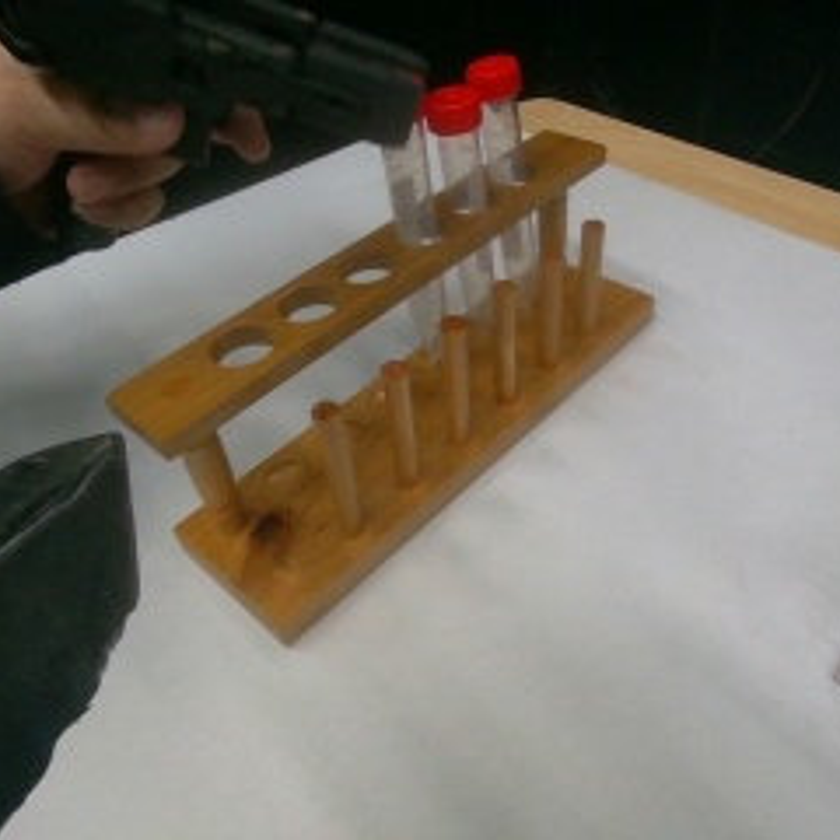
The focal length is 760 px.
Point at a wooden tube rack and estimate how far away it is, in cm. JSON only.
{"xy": [295, 526], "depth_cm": 28.8}
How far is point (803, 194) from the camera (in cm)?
50.0
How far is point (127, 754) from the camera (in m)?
0.244
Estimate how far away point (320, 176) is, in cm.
55.8
